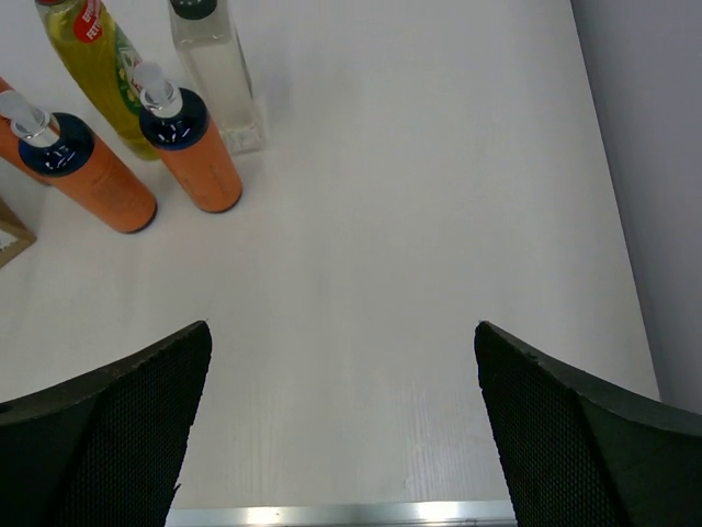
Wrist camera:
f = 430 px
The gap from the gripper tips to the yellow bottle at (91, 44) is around 35 cm.
